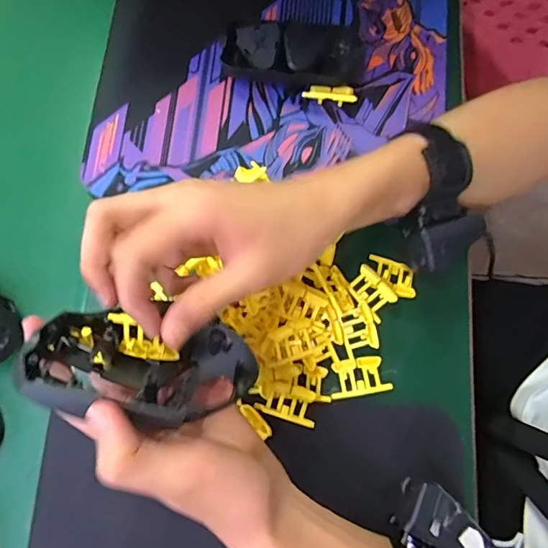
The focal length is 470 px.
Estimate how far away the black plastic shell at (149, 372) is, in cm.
25.0
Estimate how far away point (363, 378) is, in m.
0.343
